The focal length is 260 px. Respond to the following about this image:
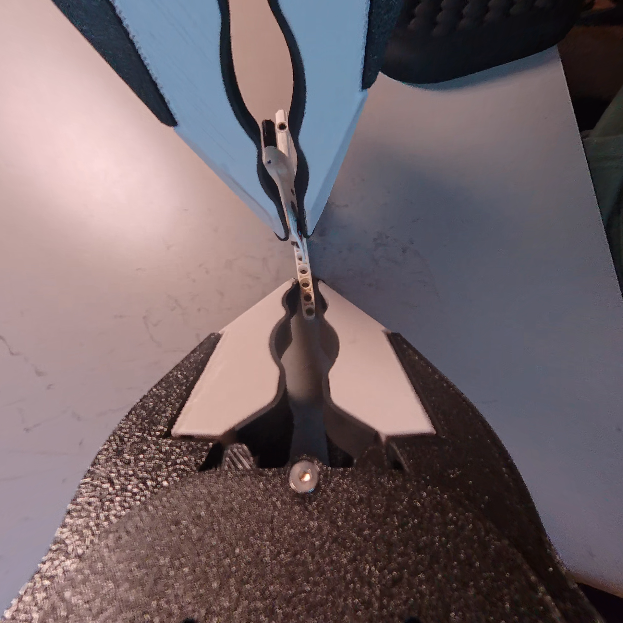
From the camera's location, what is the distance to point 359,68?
7.8 centimetres

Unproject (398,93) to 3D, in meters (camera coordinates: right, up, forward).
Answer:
(0.063, 0.158, 0.190)

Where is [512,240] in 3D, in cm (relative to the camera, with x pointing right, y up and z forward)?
(13.0, 4.6, 16.9)

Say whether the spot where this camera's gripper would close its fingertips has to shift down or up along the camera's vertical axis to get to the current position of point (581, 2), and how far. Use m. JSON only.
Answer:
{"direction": "up", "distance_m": 0.219}

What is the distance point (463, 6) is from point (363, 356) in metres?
0.263

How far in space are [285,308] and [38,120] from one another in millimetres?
210

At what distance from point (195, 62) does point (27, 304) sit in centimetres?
15.6

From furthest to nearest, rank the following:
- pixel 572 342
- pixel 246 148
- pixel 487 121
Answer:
pixel 487 121 → pixel 572 342 → pixel 246 148

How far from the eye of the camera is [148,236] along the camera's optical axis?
15.5 cm

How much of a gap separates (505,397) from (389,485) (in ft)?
0.445

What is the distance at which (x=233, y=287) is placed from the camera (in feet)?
0.499

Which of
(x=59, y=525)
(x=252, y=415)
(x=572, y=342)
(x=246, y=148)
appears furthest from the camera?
(x=572, y=342)

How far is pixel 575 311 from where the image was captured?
16.1 cm

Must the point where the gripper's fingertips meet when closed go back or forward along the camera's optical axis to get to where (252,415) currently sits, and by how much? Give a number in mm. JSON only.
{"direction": "back", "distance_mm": 85}

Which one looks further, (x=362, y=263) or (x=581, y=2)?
(x=581, y=2)

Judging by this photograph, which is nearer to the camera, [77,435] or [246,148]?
[246,148]

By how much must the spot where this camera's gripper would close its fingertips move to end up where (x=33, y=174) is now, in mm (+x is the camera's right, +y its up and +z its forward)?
(-169, 69, 6)

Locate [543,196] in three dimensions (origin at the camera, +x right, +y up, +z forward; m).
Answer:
(0.158, 0.078, 0.178)

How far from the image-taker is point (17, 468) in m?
0.125

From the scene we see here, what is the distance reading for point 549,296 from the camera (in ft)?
0.533

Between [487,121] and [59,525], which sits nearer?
[59,525]

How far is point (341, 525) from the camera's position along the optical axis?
0.046 m

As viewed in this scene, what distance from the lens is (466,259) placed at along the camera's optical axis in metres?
0.165

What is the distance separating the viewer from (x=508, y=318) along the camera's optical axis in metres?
0.158

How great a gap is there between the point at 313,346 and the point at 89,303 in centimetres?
12.6

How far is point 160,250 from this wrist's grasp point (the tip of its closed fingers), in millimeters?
91

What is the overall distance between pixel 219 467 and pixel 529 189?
23.9 centimetres
